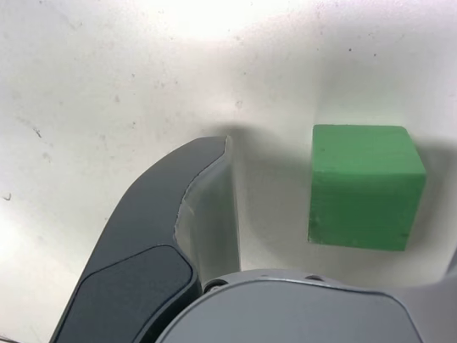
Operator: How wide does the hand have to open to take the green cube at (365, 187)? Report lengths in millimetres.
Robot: 40 mm
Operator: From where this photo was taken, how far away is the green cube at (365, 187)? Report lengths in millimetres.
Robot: 125 mm
